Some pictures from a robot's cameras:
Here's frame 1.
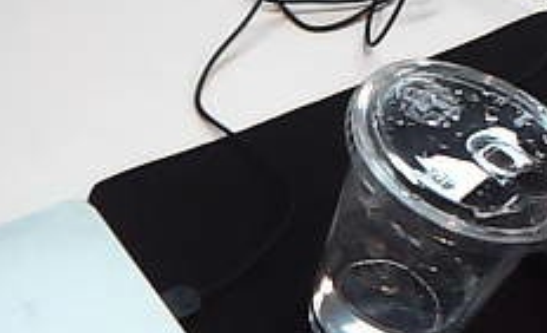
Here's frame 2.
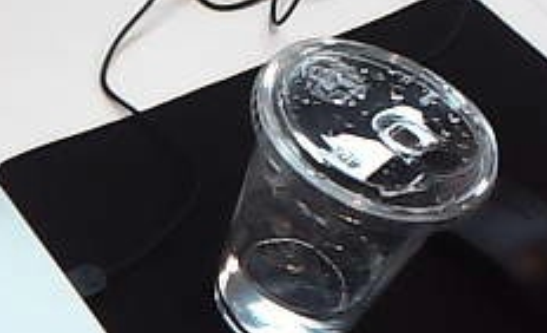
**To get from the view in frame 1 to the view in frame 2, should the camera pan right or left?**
right

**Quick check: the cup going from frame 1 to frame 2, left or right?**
left

